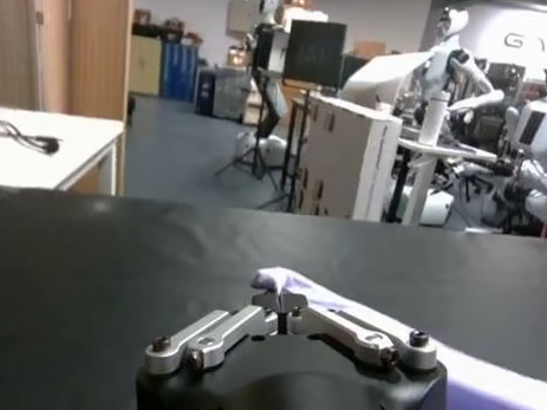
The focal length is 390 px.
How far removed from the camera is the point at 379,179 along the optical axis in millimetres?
1354

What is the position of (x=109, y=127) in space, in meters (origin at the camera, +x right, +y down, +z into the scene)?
(-0.439, -0.207, 1.021)

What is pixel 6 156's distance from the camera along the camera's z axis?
2.167 feet

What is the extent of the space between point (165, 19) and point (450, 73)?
18.483ft

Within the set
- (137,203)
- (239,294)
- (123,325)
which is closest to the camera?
(123,325)

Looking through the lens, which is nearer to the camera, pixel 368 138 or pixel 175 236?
pixel 175 236

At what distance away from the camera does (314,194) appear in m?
1.801

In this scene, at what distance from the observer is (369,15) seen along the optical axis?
6398mm

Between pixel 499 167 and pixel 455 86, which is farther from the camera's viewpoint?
pixel 455 86

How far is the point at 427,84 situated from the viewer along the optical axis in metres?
2.834

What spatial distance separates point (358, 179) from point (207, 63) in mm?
6300

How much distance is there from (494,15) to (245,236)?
756.7 cm

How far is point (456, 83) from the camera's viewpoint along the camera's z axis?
2856 mm

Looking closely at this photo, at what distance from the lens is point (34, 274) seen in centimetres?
35.6

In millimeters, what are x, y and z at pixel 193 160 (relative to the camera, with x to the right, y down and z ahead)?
(-783, -434, 3753)

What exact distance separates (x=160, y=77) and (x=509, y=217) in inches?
254.32

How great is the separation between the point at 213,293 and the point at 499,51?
25.232 ft

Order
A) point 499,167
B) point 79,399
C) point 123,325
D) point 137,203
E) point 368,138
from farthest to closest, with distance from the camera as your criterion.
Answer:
1. point 499,167
2. point 368,138
3. point 137,203
4. point 123,325
5. point 79,399

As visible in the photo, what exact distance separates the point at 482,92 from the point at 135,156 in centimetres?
285.3

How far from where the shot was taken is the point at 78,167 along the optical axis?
0.719 metres

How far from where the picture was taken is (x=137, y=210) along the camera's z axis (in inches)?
20.52

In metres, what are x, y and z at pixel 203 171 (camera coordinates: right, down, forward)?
(-0.623, -0.293, 3.444)

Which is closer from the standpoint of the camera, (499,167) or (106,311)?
(106,311)
